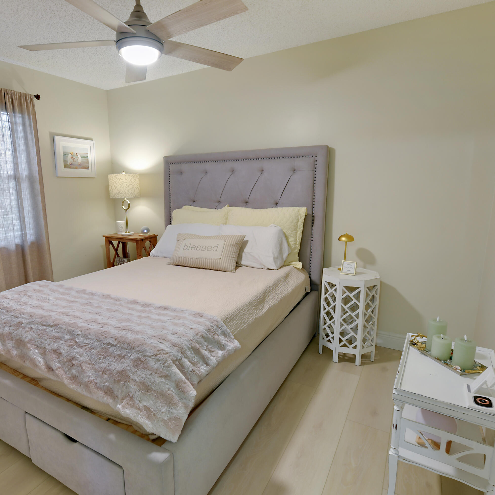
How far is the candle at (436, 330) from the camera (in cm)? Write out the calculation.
Edge pixels: (432, 319), (429, 351)
Actual size ≈ 15.7 cm
Apparent size = √((432 − 429)² + (351 − 319)²) = 32 px
Focal length ≈ 350 px
Depth = focal length × actual size / apparent size = 350 × 15.7 / 32 = 171.7 cm
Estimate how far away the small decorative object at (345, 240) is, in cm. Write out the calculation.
Edge pixels: (353, 236), (340, 269)
Actual size ≈ 28.0 cm
Apparent size = √((353 − 340)² + (269 − 236)²) = 35 px
Depth = focal length × actual size / apparent size = 350 × 28.0 / 35 = 280.0 cm
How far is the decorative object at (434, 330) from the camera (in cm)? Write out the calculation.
Edge pixels: (431, 319), (429, 351)
Actual size ≈ 15.8 cm
Apparent size = √((431 − 429)² + (351 − 319)²) = 32 px
Depth = focal length × actual size / apparent size = 350 × 15.8 / 32 = 172.8 cm
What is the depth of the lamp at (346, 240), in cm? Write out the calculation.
Edge pixels: (353, 236), (340, 269)
Actual size ≈ 28.0 cm
Apparent size = √((353 − 340)² + (269 − 236)²) = 35 px
Depth = focal length × actual size / apparent size = 350 × 28.0 / 35 = 280.0 cm
